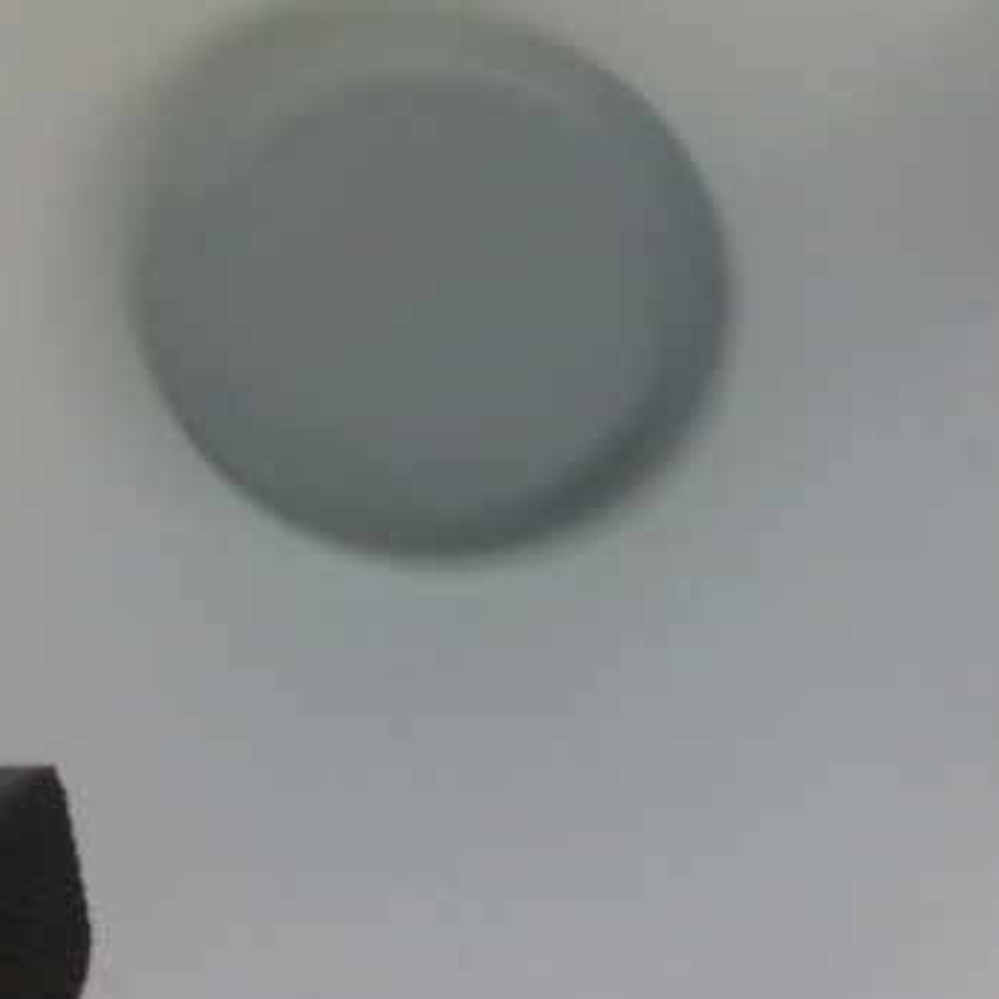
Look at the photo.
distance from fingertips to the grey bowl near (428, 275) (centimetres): 31.6
